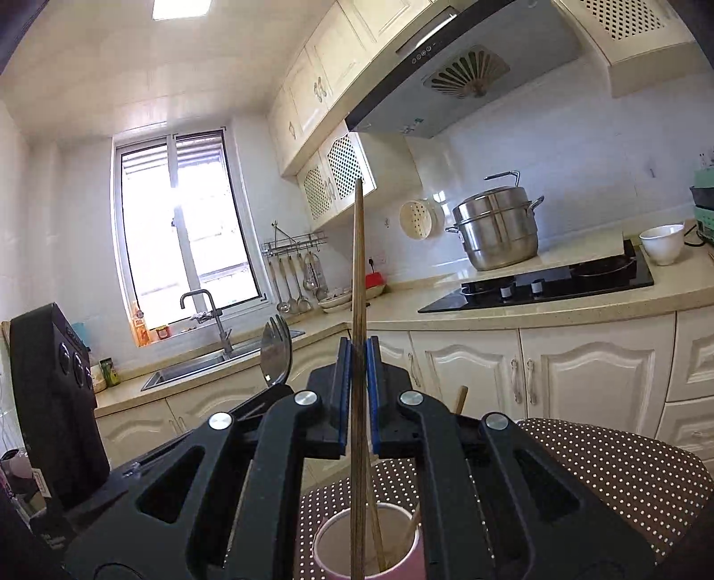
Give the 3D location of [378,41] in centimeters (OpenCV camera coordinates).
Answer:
(8.1, -93.1, 78.5)

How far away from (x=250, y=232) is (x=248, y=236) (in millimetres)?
29

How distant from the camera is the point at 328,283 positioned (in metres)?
1.841

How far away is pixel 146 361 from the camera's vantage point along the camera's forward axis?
3.761 ft

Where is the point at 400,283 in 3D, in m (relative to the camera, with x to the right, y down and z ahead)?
(0.267, 0.037, 1.741)

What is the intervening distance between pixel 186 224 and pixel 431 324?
1558 mm

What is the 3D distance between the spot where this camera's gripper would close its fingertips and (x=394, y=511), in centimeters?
16.7

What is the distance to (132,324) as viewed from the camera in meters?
1.141

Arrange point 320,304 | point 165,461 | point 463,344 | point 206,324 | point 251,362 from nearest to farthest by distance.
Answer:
point 165,461, point 463,344, point 251,362, point 206,324, point 320,304

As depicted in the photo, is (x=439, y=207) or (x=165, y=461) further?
(x=439, y=207)

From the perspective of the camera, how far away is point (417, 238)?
1.502m

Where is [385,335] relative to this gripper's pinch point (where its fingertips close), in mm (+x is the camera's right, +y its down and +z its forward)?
(106, 186, 919)

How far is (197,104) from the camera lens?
52.58 inches

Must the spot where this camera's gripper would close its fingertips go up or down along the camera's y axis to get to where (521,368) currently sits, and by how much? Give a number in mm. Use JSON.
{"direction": "down", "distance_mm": 202}

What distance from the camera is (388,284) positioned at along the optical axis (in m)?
1.824

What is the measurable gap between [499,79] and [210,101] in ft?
5.610

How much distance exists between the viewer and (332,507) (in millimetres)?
284

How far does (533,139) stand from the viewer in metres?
0.846

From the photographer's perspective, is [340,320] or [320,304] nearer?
[340,320]

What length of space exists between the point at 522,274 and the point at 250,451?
852mm

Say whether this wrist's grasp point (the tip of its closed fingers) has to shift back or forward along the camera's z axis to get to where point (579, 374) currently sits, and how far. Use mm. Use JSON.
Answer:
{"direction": "forward", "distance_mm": 330}

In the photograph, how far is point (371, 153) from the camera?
1.254m

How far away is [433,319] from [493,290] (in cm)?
23.7

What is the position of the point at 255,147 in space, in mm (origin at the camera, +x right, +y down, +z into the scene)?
(-726, -925, 1704)

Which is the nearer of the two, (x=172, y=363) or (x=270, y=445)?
(x=270, y=445)

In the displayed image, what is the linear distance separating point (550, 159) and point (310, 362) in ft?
4.319

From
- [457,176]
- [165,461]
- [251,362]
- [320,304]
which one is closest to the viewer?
[165,461]
